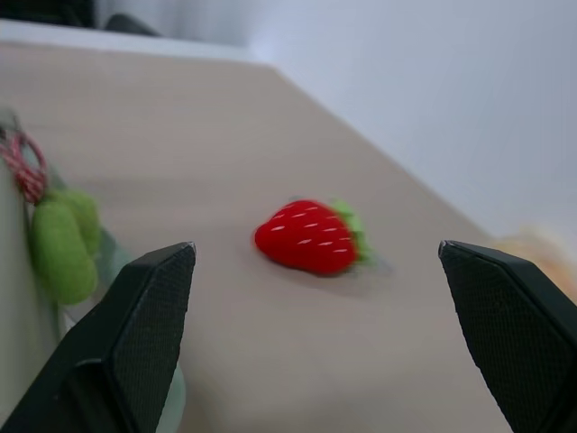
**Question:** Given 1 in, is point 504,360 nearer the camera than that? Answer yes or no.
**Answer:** no

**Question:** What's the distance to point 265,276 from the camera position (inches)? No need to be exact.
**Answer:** Depth: 13 in.

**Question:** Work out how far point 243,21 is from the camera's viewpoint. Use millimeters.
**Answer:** 904 mm, roughly.

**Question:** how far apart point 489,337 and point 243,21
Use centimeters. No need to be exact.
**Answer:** About 99 cm, straight-line.

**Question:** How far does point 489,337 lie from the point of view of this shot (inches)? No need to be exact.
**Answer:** Roughly 3 in.

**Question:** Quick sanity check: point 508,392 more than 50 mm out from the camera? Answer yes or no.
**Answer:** yes

